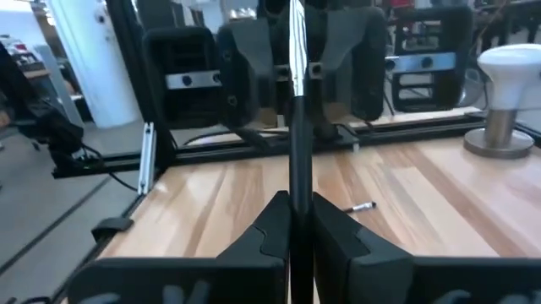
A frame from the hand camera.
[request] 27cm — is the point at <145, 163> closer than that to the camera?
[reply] no
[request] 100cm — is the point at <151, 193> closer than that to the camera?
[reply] yes
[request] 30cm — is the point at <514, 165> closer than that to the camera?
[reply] no
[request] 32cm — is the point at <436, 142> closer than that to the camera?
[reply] no
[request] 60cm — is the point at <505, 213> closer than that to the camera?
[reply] yes
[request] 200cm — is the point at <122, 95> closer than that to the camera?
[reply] no
